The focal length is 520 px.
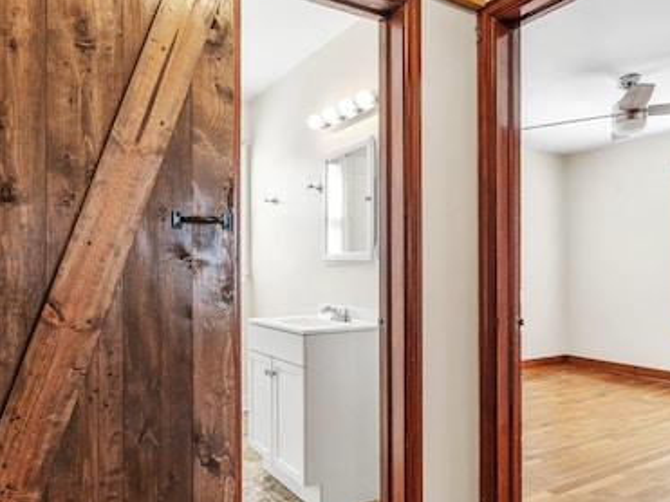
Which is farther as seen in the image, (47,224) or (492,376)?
(492,376)

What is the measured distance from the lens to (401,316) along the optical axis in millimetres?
1917

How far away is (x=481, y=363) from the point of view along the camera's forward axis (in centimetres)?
210

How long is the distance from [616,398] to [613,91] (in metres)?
2.64

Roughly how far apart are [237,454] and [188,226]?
0.68 metres

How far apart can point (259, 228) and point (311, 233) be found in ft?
3.18

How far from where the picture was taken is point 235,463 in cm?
149

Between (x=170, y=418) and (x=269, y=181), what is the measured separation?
2.95 metres

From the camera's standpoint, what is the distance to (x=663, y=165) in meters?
5.72

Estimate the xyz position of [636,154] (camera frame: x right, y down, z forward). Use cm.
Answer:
(318, -102, 595)

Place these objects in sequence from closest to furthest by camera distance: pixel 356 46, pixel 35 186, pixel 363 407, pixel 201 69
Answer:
pixel 35 186
pixel 201 69
pixel 363 407
pixel 356 46

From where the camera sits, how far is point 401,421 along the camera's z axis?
190cm

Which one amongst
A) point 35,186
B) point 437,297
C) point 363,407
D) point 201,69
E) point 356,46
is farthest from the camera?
point 356,46

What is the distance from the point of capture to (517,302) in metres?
2.16

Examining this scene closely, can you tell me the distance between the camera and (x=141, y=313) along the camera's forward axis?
134 cm

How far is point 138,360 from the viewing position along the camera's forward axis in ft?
4.36

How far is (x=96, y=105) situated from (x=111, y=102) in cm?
4

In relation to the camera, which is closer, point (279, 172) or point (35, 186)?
point (35, 186)

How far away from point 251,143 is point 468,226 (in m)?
2.82

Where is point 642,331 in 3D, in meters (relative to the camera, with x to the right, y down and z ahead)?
(3.22, 0.87, 5.86)

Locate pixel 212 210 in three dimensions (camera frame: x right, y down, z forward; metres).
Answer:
(-0.35, -0.11, 1.45)

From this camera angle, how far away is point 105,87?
131cm

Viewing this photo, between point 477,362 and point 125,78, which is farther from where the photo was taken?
point 477,362
